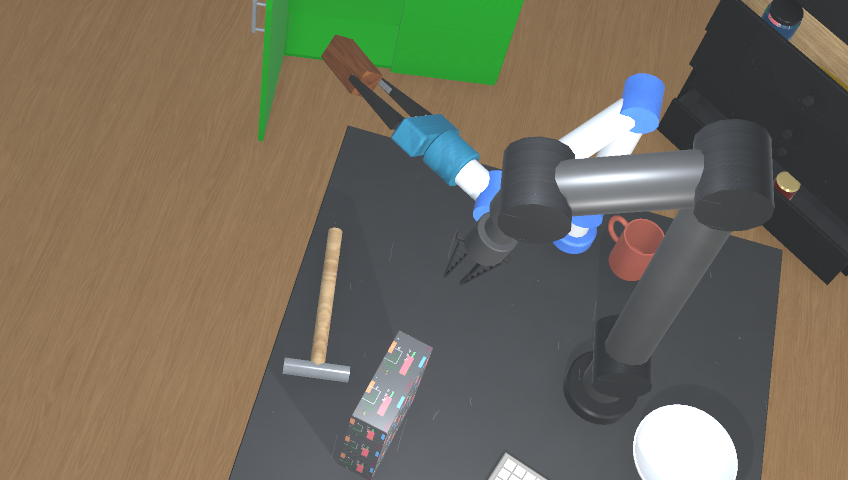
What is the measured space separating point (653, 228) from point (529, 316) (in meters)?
0.276

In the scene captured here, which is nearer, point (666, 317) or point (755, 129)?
point (755, 129)

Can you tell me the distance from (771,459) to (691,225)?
5.234ft

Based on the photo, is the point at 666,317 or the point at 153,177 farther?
the point at 153,177

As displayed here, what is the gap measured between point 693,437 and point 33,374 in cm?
154.5

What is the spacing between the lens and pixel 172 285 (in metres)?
2.971

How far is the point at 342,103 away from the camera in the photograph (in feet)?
10.884

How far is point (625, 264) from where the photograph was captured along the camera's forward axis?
7.181 feet

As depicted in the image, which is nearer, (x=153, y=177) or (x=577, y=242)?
(x=577, y=242)

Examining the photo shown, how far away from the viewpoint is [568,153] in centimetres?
157.9

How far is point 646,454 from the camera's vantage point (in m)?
2.053

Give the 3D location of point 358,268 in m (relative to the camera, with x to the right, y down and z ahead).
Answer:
(-0.116, 0.051, 2.156)

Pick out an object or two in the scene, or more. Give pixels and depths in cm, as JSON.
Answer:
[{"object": "block", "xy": [350, 63], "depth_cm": 198.5}, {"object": "mug", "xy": [637, 239], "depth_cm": 223.8}]

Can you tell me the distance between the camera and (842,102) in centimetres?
280.0

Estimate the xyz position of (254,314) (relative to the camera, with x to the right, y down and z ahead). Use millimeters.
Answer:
(-413, 182, 2966)

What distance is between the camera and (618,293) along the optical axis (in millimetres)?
2211

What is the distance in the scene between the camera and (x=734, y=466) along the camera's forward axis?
6.609 ft

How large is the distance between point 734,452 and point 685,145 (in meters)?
1.492
